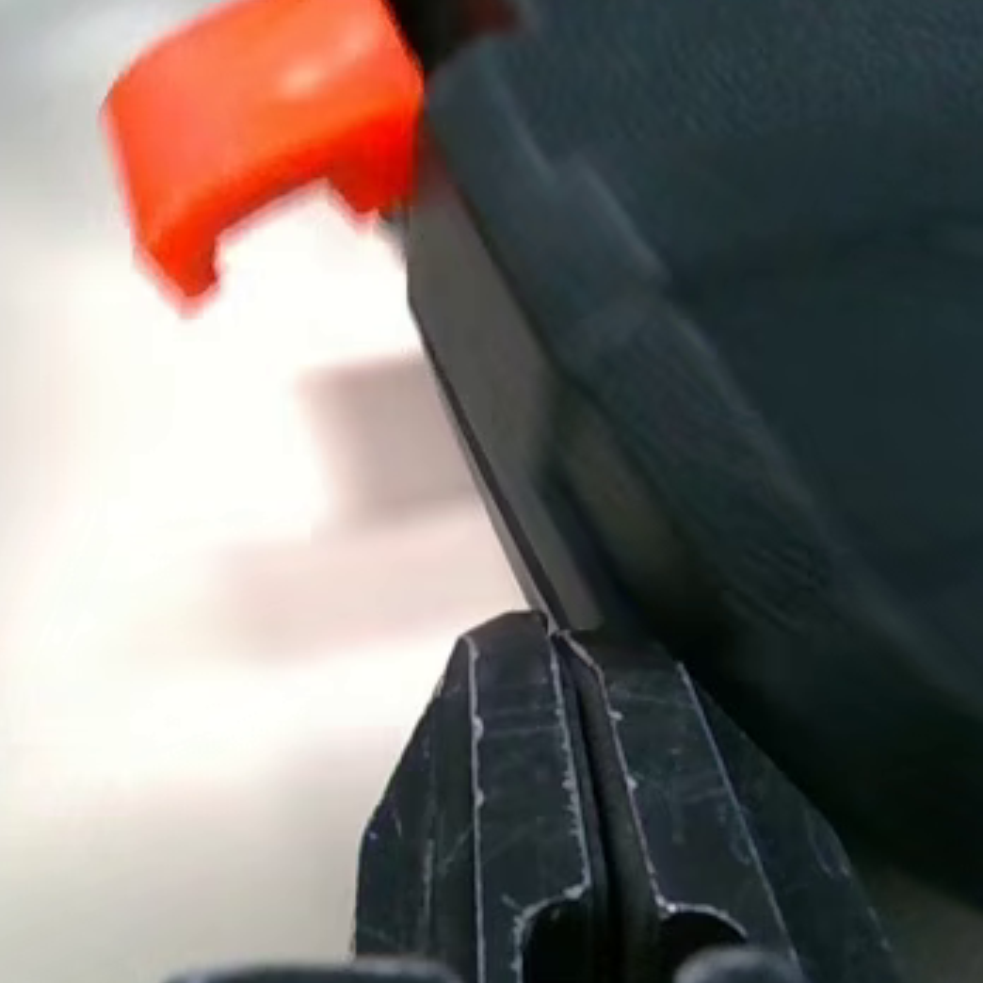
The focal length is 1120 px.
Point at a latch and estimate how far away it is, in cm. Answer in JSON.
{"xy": [272, 103], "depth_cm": 12.1}
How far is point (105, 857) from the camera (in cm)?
14.3
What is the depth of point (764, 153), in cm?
10.5
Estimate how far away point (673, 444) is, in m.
0.09
